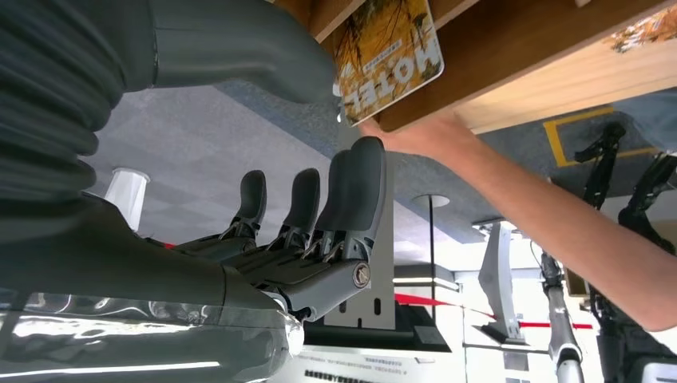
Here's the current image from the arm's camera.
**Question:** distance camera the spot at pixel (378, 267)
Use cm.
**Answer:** About 99.1 centimeters.

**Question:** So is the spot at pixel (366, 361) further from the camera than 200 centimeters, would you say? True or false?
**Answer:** True

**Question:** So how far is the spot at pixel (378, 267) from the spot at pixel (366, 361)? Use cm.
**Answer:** I get 377.7 centimeters.

